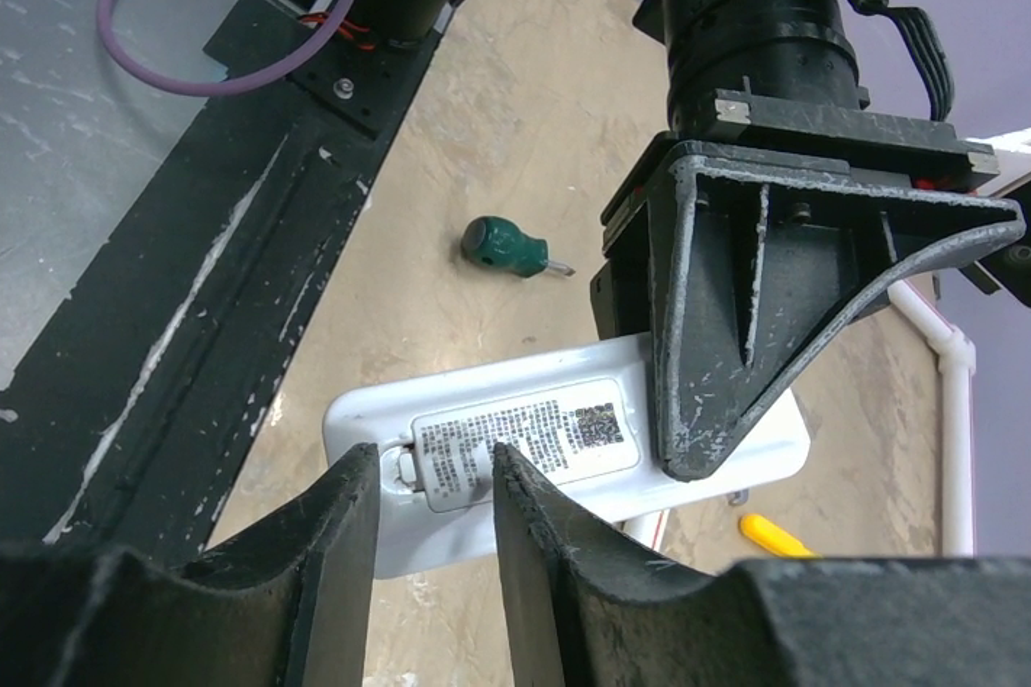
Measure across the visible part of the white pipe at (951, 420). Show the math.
True span: about 24.8 cm
Opposite edges: (928, 304), (974, 530)
Span in pixels = sqrt((974 - 928)^2 + (530 - 304)^2) = 231 px
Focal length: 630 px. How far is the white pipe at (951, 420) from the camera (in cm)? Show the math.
Distance from the camera = focal length * true span / span in pixels = 630 * 24.8 / 231 = 67.6 cm
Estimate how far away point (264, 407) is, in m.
0.332
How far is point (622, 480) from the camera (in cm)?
16.0
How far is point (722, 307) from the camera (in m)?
0.166
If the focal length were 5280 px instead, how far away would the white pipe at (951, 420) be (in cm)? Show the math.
Distance from the camera = focal length * true span / span in pixels = 5280 * 24.8 / 231 = 566.9 cm
